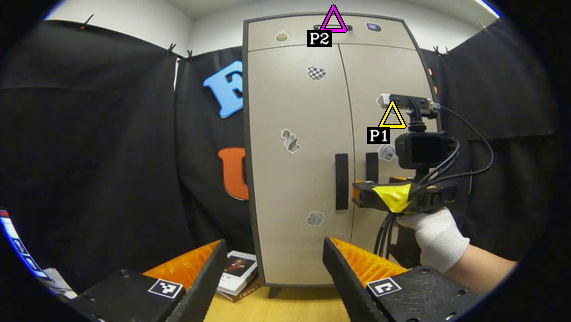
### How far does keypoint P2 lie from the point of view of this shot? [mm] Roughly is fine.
403

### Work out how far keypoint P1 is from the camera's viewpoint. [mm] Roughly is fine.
410

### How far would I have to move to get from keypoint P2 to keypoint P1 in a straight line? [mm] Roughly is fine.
366

